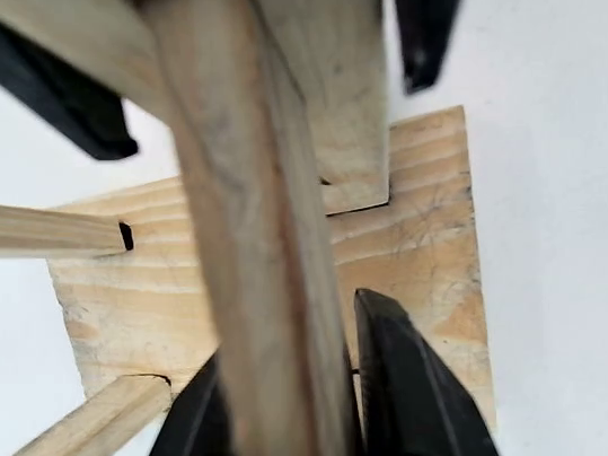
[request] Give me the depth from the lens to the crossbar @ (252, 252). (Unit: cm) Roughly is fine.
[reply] 4 cm
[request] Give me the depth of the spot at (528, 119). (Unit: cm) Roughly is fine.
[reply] 14 cm
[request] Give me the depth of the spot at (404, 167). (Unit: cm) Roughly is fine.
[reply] 14 cm
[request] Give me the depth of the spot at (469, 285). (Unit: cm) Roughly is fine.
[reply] 14 cm
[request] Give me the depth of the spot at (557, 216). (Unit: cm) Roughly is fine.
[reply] 14 cm
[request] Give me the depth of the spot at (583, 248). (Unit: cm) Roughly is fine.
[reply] 13 cm
